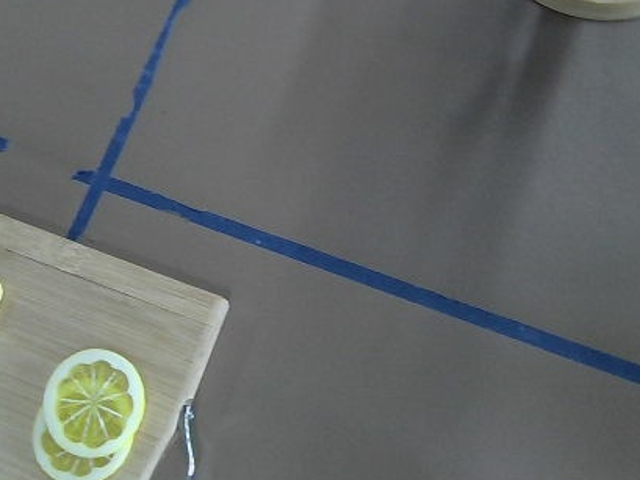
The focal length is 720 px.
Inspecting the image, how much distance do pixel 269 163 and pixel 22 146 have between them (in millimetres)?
168

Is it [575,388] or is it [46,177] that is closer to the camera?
[575,388]

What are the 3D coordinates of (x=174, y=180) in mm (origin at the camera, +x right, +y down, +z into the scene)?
(-93, -38, 459)

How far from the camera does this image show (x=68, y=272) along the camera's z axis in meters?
0.438

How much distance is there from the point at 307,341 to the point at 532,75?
0.215 meters

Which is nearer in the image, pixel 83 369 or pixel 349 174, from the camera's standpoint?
pixel 83 369

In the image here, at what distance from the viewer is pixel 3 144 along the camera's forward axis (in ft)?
1.564

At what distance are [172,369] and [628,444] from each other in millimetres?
255

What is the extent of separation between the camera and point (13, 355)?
42.8 cm

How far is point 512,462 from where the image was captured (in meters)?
0.401

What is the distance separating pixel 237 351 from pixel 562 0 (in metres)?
0.296

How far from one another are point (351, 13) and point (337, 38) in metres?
0.020

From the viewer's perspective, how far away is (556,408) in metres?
0.405

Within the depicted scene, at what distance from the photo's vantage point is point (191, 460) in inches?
16.32

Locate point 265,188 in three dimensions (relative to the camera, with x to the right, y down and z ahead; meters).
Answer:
(-0.034, -0.032, 0.452)

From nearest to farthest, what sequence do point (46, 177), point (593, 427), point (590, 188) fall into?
point (593, 427), point (590, 188), point (46, 177)

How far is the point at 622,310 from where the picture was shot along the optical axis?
1.353ft

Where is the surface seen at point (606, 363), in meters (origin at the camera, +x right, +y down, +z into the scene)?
(0.160, 0.069, 0.407)

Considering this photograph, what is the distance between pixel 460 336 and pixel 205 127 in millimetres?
207

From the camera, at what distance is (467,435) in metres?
0.407

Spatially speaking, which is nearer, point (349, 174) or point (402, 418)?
point (402, 418)

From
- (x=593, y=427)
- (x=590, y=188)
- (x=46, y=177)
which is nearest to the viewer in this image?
(x=593, y=427)

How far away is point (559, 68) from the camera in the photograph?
0.448 m
